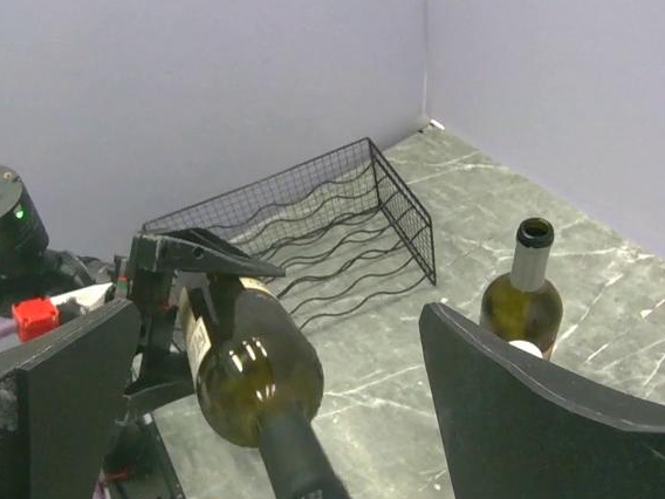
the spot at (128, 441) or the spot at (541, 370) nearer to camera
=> The spot at (541, 370).
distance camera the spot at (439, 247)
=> 81.7 cm.
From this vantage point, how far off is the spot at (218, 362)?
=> 27.5 cm.
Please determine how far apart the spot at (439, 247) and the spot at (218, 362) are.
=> 59.2 cm.
